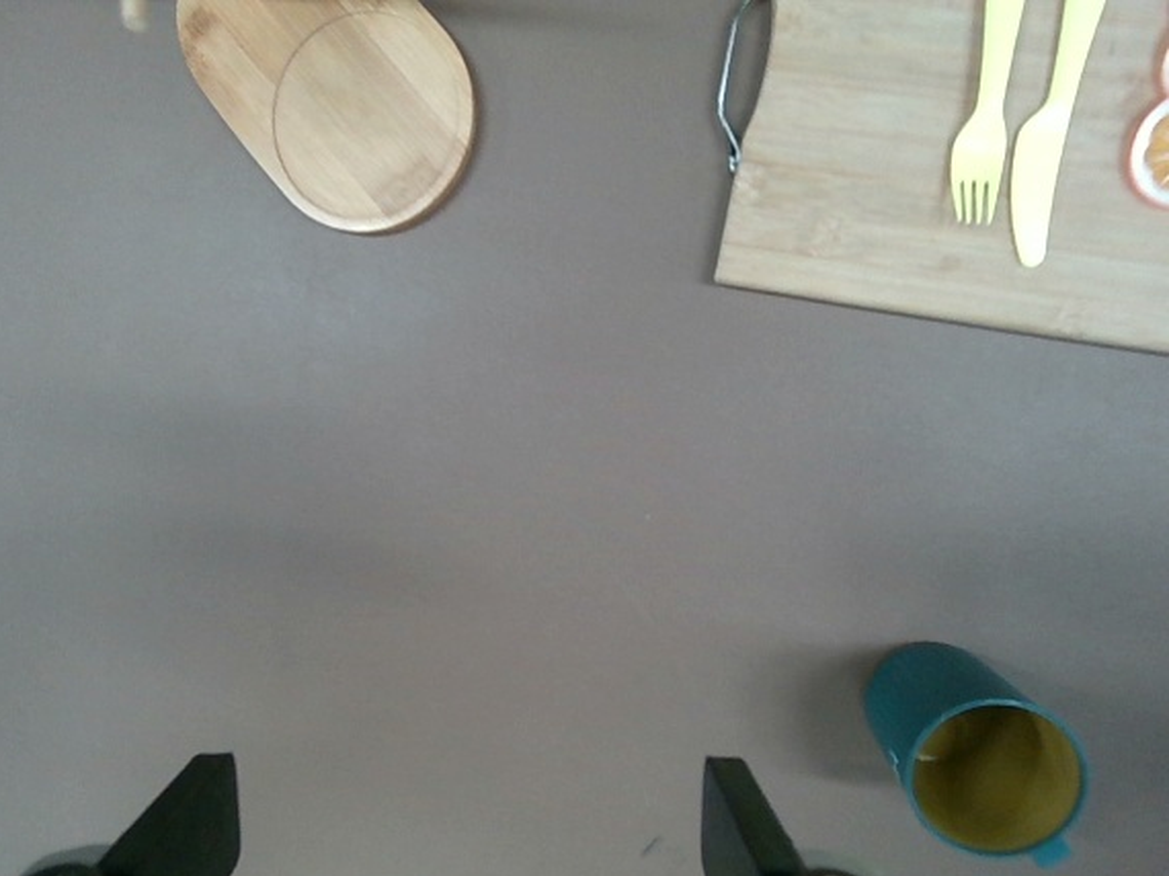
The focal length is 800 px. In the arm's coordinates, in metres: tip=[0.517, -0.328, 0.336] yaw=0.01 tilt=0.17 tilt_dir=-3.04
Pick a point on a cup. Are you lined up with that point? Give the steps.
Cup: at (989, 768)
Spot straight below the gripper: (597, 542)
Gap right in the image ≈ 0.221 m
Gap up in the image ≈ -0.122 m
Image right, in the arm's axes = (cos(yaw), sin(yaw)) = (cos(0.01), sin(0.01)) = (1.000, 0.010)
Image up, in the arm's axes = (-sin(yaw), cos(yaw)) = (-0.010, 1.000)
Move = gap right × image right + gap up × image up = 0.221 × (1.000, 0.010) + (-0.122) × (-0.010, 1.000) = (0.222, -0.120) m
New position = tip + move = (0.517, -0.328) + (0.222, -0.120) = (0.739, -0.448) m
Distance to move = √(0.222² + (-0.120)²) = 0.252 m
Lined up (within 0.02 m)? 0.252 ≥ 0.02, so no
